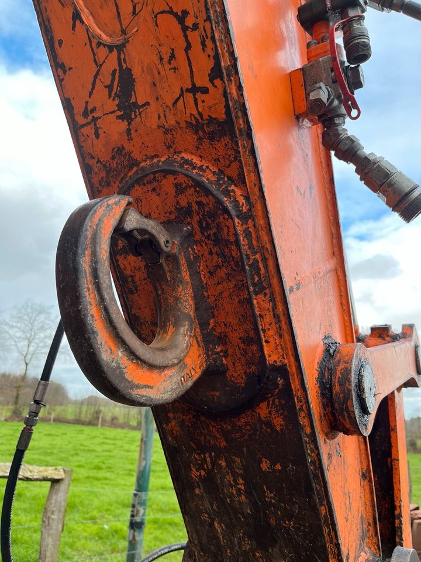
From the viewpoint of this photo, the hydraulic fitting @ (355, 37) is 88.5 cm away.
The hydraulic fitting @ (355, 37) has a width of 3.2 cm.
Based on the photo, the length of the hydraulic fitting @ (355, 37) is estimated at 7.0 cm.
